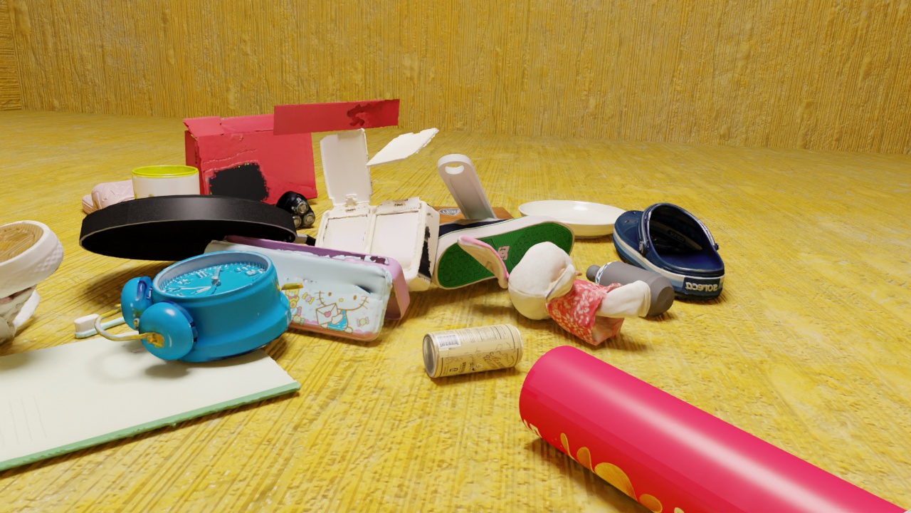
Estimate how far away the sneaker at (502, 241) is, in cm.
78.9
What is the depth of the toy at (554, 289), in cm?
67.0
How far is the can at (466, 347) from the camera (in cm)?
55.9
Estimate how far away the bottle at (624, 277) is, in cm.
73.6
